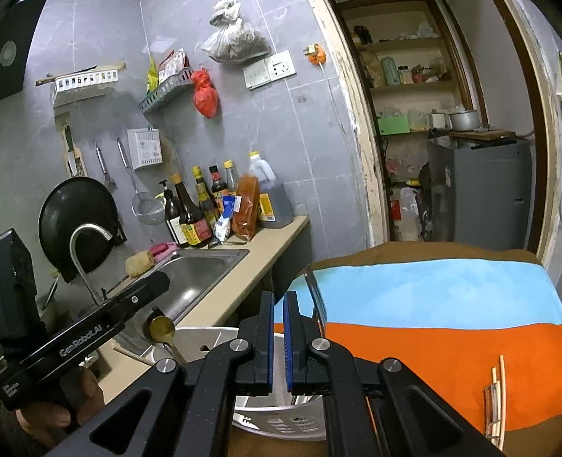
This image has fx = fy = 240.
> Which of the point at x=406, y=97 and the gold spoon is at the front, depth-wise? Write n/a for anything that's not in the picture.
the gold spoon
